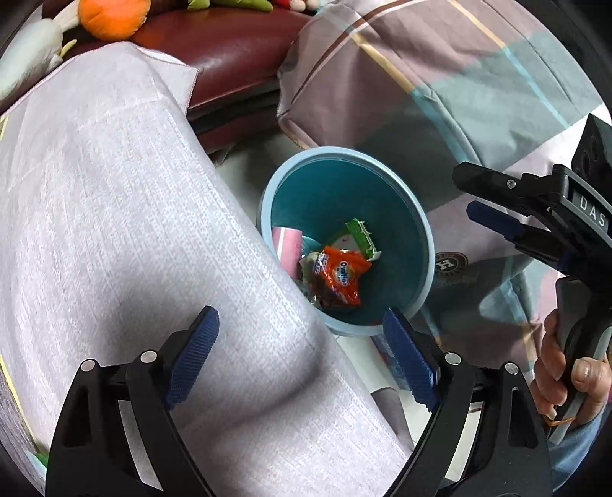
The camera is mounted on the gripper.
Q: Depth reading at pixel (438,268)?
A: Roughly 0.346 metres.
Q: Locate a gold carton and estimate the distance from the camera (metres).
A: I don't see any gold carton in this image.
Q: Locate the pink paper cup and estimate the distance from the camera (metres).
A: (286,248), 0.368 metres
Q: How far is pixel (484,244) from the grey-pink tablecloth near (115,229)?
A: Roughly 0.415 metres.
Q: Could you work out the distance between pixel (462,321) and pixel (232,336)?
A: Roughly 0.402 metres.
Q: I want the one farther from the camera, the light blue trash bin or pixel (225,132).
A: Pixel (225,132).
